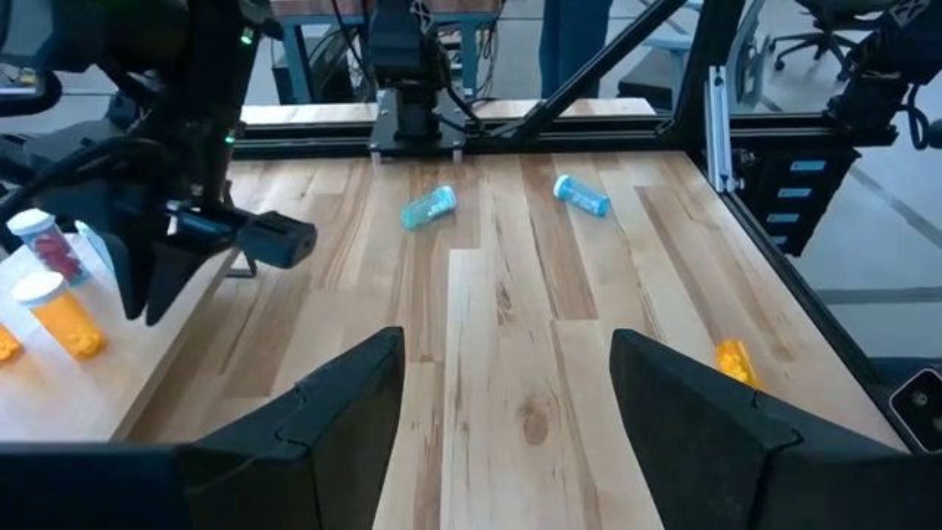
<question>What's the spacing between the jaw tips and the blue bottle at pixel (x=439, y=200) in m? Tell me briefly.</question>
<answer>The fingertips are 0.425m from the blue bottle at pixel (x=439, y=200).</answer>
<question>how far left-right is the orange pill bottle at pixel (x=44, y=295) relative to the hand
I need it in m. Tell me briefly.</question>
<answer>Best guess: 0.286m to the left.</answer>
<question>how far till the fingertips are even with the orange pill bottle at pixel (x=44, y=295)
I need it in m. Tell me briefly.</question>
<answer>I'd say 0.181m.</answer>
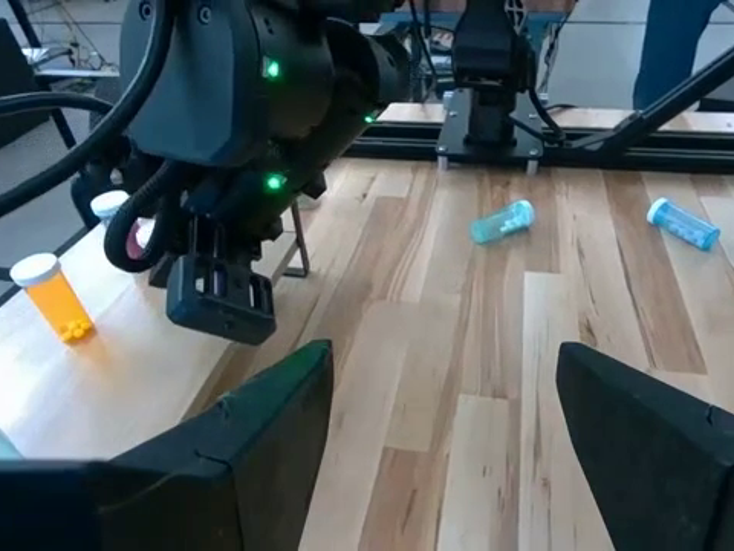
<question>What's the spacing between the jaw tips and the blue bottle at pixel (x=514, y=219) in m? Tell me briefly.</question>
<answer>The fingertips are 0.392m from the blue bottle at pixel (x=514, y=219).</answer>
<question>how far left-right is the white cap at pixel (x=37, y=267) relative to the hand
I need it in m. Tell me briefly.</question>
<answer>Best guess: 0.249m to the left.</answer>
<question>how far till the fingertips are even with the white cap at pixel (x=37, y=267)
I need it in m. Tell me briefly.</question>
<answer>I'd say 0.200m.</answer>
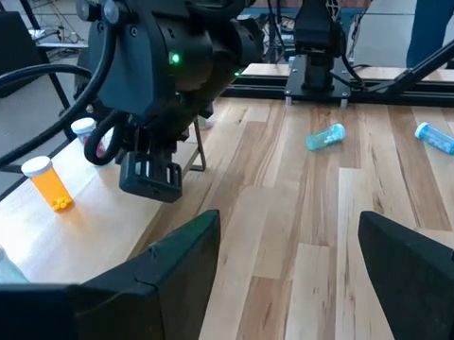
<question>What's the spacing between the jaw tips and the white cap at pixel (x=35, y=166) in m? Tell me briefly.</question>
<answer>The fingertips are 0.322m from the white cap at pixel (x=35, y=166).</answer>
<question>how far left-right is the blue bottle at pixel (x=332, y=135) relative to the hand
I need it in m. Tell me briefly.</question>
<answer>Best guess: 0.090m to the right.</answer>
<question>how far till the fingertips are even with the blue bottle at pixel (x=332, y=135)
I need it in m. Tell me briefly.</question>
<answer>I'd say 0.377m.</answer>
